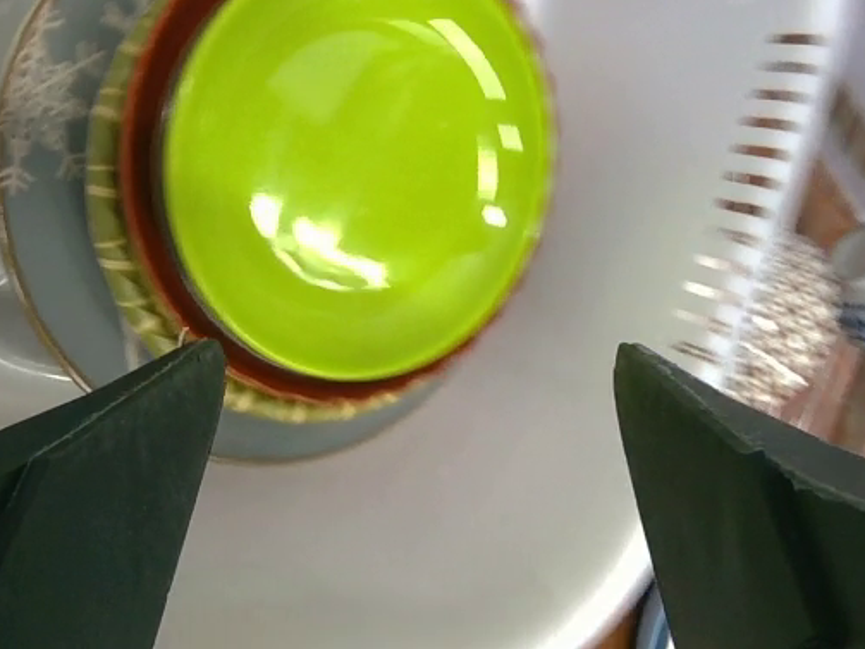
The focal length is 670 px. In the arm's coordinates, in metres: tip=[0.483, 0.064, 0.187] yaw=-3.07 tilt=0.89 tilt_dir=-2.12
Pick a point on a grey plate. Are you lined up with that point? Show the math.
Grey plate: pixel (74, 30)
Spot straight below the gripper: (273, 286)
Gap right in the image: about -0.047 m
Gap up in the image: about 0.079 m
Image right, in the arm's axes = (cos(yaw), sin(yaw)) = (cos(-3.07), sin(-3.07)) = (-0.997, -0.072)
Image up, in the arm's axes = (-sin(yaw), cos(yaw)) = (0.072, -0.997)
Move = gap right * image right + gap up * image up = -0.047 * (-0.997, -0.072) + 0.079 * (0.072, -0.997) = (0.053, -0.075) m
Target = tip + move = (0.483, 0.064) + (0.053, -0.075) = (0.536, -0.011) m
Length of the move = sqrt(0.053^2 + (-0.075)^2) = 0.092 m
Lined up (within 0.02 m)? 0.092 >= 0.02, so no
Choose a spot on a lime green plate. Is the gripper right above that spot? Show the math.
Lime green plate: pixel (361, 133)
Spot straight below the gripper: (273, 286)
Gap right in the image: about 0.032 m
Gap up in the image: about 0.049 m
Image right, in the arm's axes = (cos(yaw), sin(yaw)) = (cos(-3.07), sin(-3.07)) = (-0.997, -0.072)
Image up, in the arm's axes = (-sin(yaw), cos(yaw)) = (0.072, -0.997)
Move = gap right * image right + gap up * image up = 0.032 * (-0.997, -0.072) + 0.049 * (0.072, -0.997) = (-0.028, -0.051) m
Target = tip + move = (0.483, 0.064) + (-0.028, -0.051) = (0.455, 0.013) m
Length of the move = sqrt((-0.028)^2 + (-0.051)^2) = 0.058 m
Lined up (within 0.02 m)? 0.058 >= 0.02, so no
